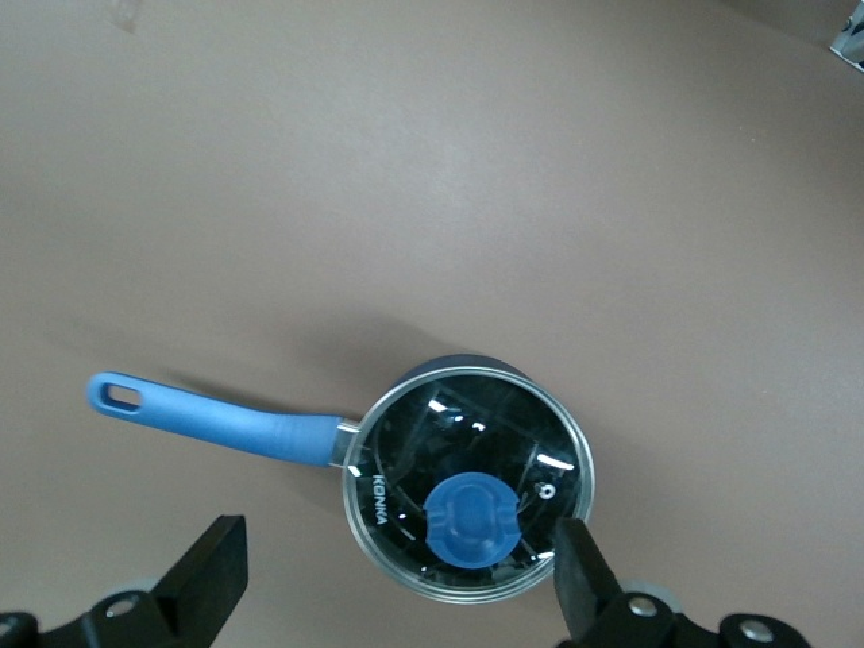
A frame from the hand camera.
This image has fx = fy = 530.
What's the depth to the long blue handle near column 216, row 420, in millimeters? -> 345 mm
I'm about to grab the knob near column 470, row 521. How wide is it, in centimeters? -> 6 cm
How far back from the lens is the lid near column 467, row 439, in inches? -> 14 in
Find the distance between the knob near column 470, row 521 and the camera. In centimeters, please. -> 32 cm
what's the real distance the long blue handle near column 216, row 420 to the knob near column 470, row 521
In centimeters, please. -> 18 cm
